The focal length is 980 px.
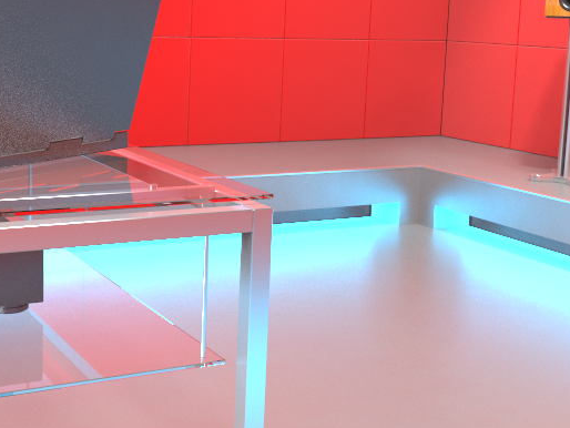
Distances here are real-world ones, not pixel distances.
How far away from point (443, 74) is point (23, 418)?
143 inches

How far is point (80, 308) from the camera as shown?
132 cm

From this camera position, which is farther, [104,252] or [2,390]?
[104,252]

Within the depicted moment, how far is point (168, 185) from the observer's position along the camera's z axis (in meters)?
1.08

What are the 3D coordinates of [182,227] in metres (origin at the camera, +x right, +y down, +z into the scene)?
(-0.11, 0.01, 1.01)

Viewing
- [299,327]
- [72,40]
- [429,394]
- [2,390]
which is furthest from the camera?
[299,327]

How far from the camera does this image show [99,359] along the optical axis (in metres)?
1.14

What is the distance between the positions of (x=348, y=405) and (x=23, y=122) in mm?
1385

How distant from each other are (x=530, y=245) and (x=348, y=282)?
101 cm

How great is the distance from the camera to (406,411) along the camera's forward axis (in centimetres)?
229

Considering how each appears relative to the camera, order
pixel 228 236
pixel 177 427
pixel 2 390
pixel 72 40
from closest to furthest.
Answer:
1. pixel 2 390
2. pixel 72 40
3. pixel 177 427
4. pixel 228 236

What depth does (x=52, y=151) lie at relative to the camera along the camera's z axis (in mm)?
1173

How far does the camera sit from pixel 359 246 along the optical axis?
12.5ft

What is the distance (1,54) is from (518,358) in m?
1.97

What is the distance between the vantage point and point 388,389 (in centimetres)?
241

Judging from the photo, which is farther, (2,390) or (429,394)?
(429,394)

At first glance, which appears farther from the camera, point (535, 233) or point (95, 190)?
point (535, 233)

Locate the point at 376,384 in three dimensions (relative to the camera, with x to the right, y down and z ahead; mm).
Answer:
(216, 407, 2443)

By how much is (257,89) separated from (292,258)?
1325 millimetres

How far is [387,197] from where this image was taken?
4173mm

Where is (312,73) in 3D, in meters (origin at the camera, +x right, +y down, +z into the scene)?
(0.13, -0.69, 4.81)

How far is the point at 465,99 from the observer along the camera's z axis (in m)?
5.13

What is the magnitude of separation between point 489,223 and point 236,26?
144 centimetres
